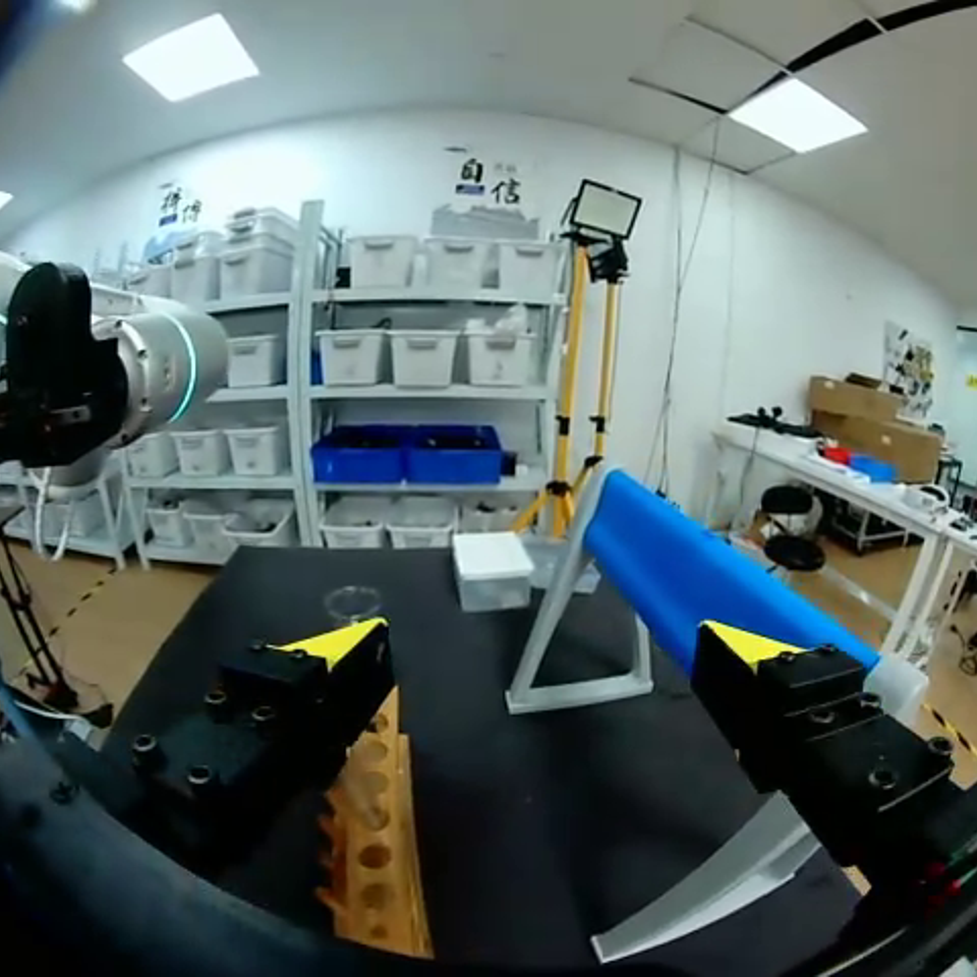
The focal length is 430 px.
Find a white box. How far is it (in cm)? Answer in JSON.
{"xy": [493, 568], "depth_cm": 58.2}
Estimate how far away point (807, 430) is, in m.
2.003
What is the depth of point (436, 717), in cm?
38.6
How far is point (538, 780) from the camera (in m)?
0.319
